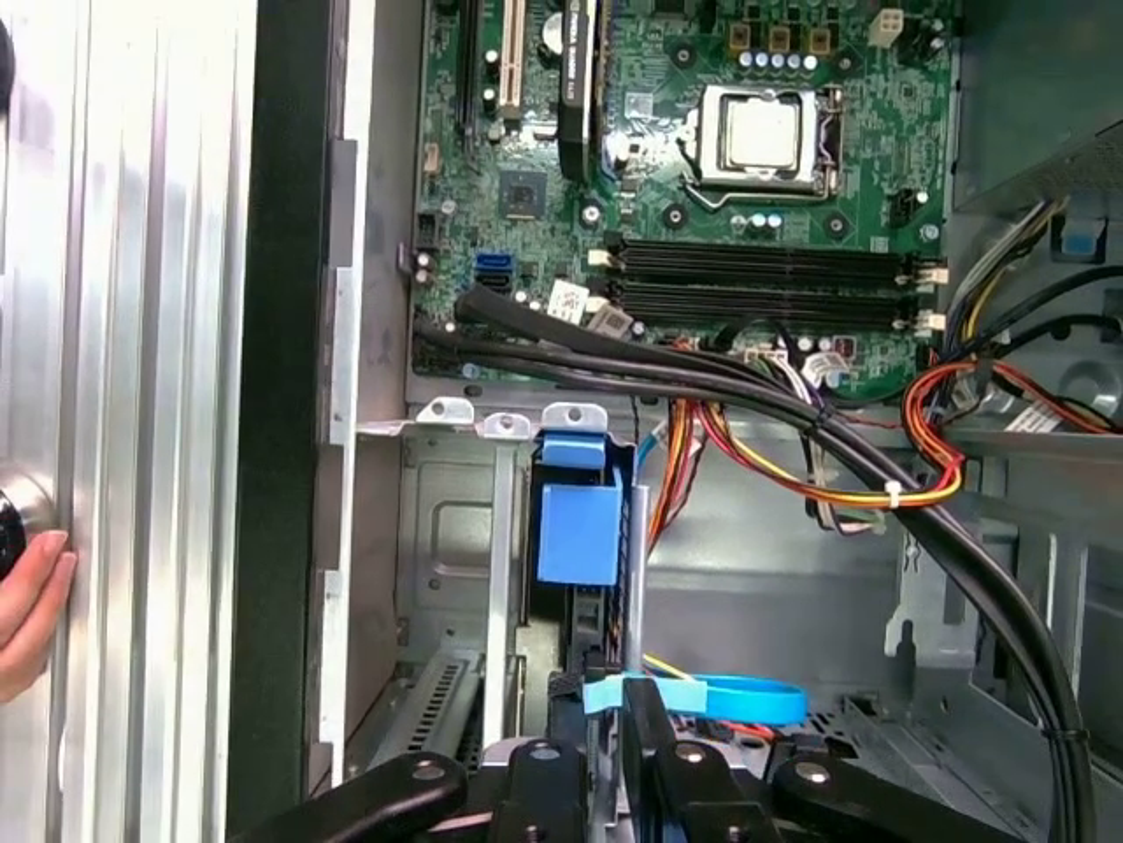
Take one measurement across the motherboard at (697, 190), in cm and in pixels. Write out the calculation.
Real span: about 24.5 cm
Edges: (418, 179), (942, 200)
Span in the image = sqrt((942 - 418)^2 + (200 - 179)^2) = 524 px
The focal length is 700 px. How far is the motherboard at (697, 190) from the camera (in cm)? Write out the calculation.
Distance = focal length * real span / span in the image = 700 * 24.5 / 524 = 32.7 cm
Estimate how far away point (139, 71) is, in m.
0.34
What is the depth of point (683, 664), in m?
0.34
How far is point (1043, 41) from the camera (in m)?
0.27
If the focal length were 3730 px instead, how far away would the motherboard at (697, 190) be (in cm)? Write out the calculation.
Distance = focal length * real span / span in the image = 3730 * 24.5 / 524 = 174.4 cm
